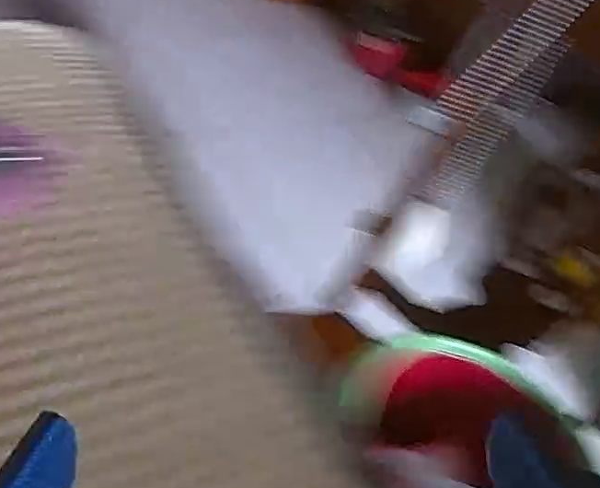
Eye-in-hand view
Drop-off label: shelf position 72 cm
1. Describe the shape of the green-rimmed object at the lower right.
Round, with a curved rim
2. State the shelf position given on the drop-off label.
The shelf position on the label is 72 cm.
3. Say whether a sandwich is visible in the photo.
No, there isn't one.
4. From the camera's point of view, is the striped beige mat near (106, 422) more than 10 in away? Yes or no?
No
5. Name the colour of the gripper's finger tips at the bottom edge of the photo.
The gripper's finger tips are blue.
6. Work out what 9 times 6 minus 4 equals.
50
